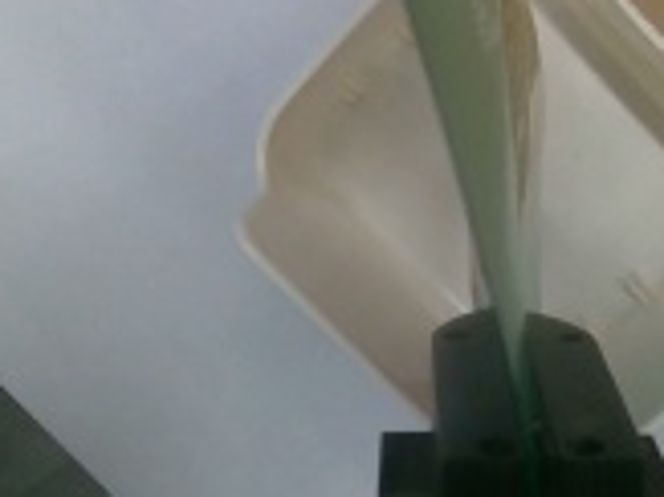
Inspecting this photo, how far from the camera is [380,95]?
0.320 meters

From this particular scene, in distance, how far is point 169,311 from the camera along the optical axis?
13.97 inches

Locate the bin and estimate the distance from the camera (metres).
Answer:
[384, 266], 0.327 metres

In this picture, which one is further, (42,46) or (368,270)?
(42,46)

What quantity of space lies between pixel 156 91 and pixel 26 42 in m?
0.050

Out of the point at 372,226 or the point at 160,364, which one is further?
the point at 160,364

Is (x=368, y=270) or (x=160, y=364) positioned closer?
(x=368, y=270)

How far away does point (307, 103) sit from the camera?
11.66 inches

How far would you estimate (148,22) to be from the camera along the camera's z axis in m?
0.333

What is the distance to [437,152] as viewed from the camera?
1.052 feet

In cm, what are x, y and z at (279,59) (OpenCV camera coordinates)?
(-1.8, -6.7, 32.7)

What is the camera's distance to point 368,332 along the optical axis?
268mm

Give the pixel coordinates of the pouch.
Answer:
(466, 71)

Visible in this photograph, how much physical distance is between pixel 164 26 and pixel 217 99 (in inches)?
1.22

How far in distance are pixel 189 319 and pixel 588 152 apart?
16.5cm

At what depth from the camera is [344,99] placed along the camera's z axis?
31.9 cm

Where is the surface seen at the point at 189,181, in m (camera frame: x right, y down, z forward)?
(-0.052, -0.024, 0.343)

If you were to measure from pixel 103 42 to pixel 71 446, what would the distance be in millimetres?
162

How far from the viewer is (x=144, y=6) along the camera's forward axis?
33.3 cm
